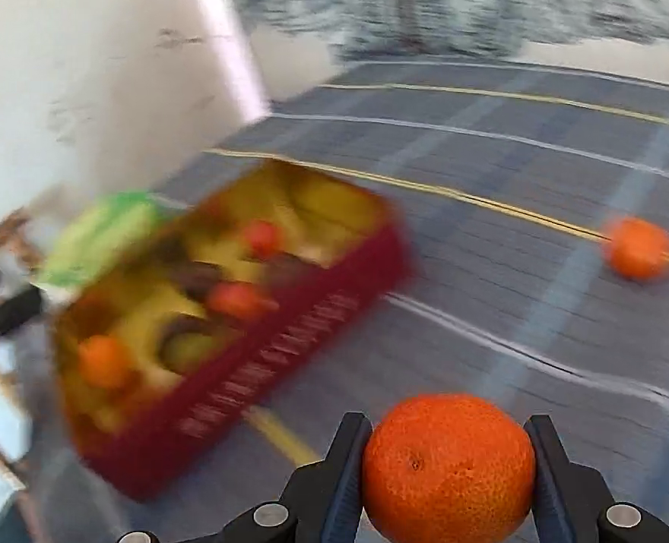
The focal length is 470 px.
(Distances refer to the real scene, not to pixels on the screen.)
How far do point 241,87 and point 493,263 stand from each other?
1.11m

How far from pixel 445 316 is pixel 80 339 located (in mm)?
297

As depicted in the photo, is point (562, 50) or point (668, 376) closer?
point (668, 376)

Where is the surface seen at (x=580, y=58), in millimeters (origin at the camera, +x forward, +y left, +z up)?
(618, -370, 353)

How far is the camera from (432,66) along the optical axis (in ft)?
2.21

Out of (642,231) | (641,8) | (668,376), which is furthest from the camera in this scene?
(641,8)

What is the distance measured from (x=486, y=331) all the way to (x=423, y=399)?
0.15m

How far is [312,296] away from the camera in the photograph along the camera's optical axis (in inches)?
10.14

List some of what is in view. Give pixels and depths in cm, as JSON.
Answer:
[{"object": "mandarin", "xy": [448, 477], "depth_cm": 8.4}]

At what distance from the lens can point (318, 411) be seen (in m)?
0.24

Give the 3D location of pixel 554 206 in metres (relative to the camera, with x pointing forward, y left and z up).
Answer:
(0.310, -0.157, 0.050)

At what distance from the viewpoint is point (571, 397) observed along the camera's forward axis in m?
0.20

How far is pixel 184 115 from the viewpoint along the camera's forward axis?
3.713ft

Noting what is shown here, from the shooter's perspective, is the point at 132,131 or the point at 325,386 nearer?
the point at 325,386

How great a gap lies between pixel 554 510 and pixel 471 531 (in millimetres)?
17

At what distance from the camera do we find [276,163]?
39.8cm

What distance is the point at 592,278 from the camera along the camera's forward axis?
247 mm

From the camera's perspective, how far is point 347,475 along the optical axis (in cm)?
9.2
